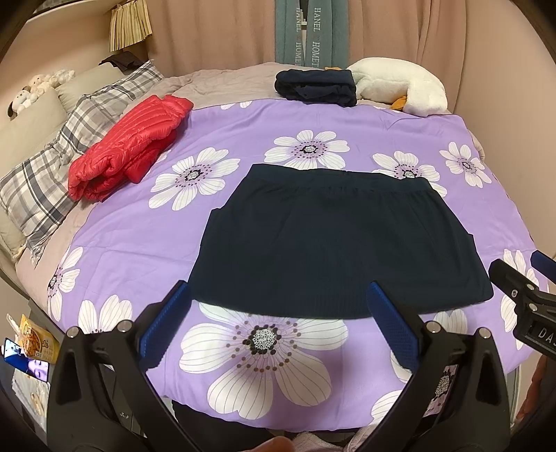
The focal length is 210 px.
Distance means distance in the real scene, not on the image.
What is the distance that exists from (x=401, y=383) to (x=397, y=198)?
1.148 ft

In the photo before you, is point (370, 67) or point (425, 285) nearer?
point (425, 285)

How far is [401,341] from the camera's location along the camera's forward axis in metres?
0.068

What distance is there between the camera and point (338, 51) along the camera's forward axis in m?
1.007

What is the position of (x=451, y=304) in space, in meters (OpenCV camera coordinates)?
(0.291, 0.141, 0.250)

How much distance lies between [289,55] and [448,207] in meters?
1.276

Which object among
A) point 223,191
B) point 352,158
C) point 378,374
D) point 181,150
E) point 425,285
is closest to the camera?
point 378,374

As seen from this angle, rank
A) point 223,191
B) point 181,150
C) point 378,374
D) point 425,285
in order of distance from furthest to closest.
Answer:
point 181,150 > point 223,191 > point 425,285 > point 378,374

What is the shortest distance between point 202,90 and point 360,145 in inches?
34.04

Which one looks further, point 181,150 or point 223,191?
point 181,150

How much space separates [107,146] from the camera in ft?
1.583

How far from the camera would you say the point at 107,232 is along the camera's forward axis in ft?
1.364

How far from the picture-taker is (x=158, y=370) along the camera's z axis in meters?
0.228

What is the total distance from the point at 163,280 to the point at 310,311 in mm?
259

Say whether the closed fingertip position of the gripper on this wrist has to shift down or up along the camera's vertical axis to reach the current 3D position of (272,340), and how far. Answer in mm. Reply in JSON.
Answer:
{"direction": "down", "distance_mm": 134}

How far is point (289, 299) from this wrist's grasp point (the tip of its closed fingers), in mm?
184

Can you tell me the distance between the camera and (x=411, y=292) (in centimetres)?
27.8

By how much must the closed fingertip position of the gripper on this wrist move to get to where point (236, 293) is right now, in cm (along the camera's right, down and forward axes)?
(-6.3, 7.4, 17.2)

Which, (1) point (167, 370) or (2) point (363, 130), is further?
(2) point (363, 130)

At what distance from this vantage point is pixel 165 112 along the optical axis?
623 mm

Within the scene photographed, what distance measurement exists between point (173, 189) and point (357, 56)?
1347 millimetres

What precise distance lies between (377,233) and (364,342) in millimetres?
184

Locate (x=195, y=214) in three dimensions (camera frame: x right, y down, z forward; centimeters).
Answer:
(-18.1, -1.5, 44.5)

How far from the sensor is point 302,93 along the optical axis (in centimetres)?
66.7

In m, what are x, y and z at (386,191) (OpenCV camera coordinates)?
(0.232, -0.064, 0.416)

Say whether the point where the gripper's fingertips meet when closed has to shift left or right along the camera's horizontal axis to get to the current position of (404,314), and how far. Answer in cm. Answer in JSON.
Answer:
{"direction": "right", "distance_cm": 5.5}

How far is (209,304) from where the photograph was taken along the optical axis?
0.303 metres
